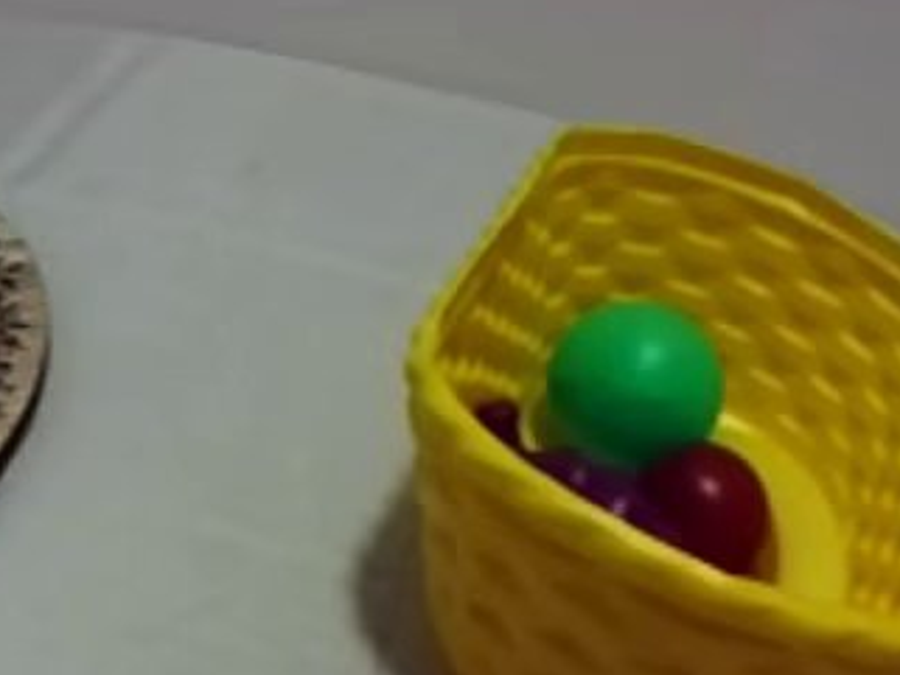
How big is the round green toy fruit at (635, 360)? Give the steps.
Physical span ≈ 5.6 cm
Opposite edges: (635, 303), (635, 466)
Span in pixels = 466 - 303 = 163 px
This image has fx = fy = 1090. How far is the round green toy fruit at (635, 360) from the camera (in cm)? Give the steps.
Depth = focal length * physical span / span in pixels = 1090 * 5.6 / 163 = 37.4 cm
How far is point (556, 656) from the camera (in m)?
0.269
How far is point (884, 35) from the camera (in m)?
0.535
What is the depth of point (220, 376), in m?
0.403
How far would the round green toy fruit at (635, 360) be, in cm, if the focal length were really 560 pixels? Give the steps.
Depth = focal length * physical span / span in pixels = 560 * 5.6 / 163 = 19.2 cm
